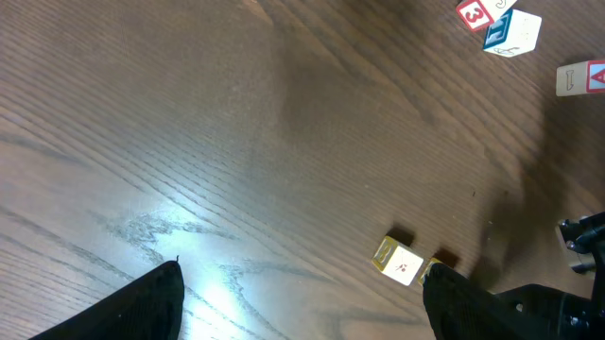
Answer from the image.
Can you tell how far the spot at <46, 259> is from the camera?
Roughly 10.2 in.
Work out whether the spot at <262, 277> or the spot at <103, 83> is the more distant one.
The spot at <262, 277>.
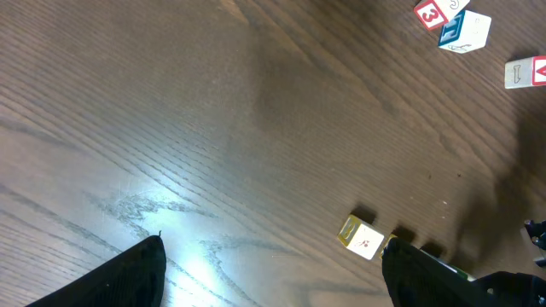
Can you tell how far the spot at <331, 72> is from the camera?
Roughly 11.2 in.
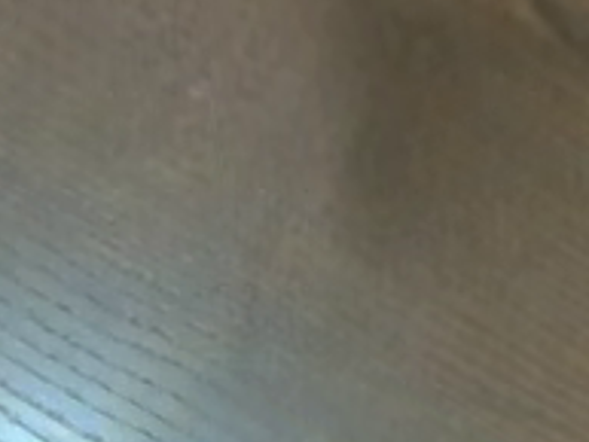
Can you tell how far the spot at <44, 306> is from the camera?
Roughly 10.9 in.
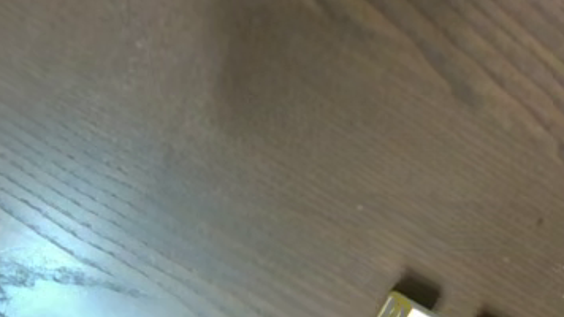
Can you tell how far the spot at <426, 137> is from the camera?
Roughly 12.0 in.
